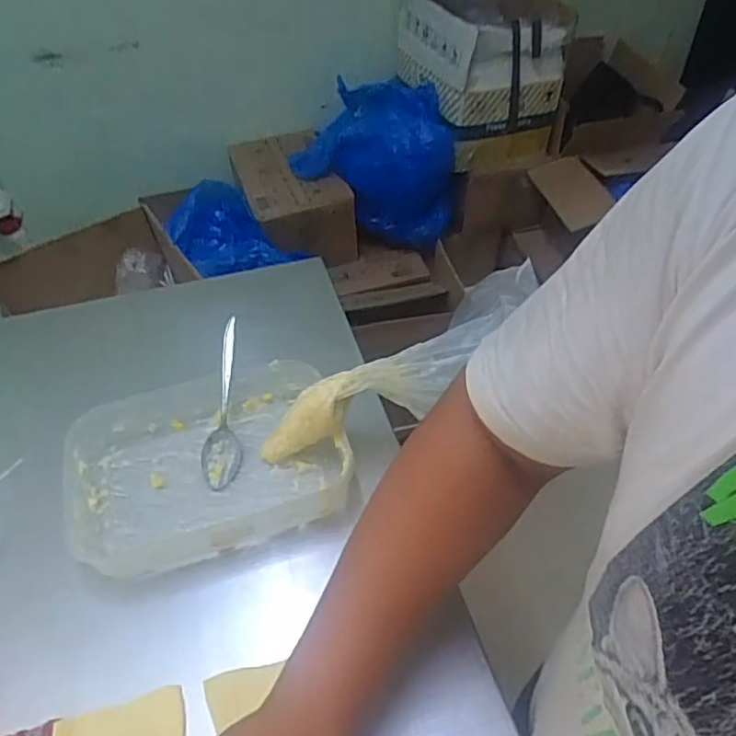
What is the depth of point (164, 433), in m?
0.589
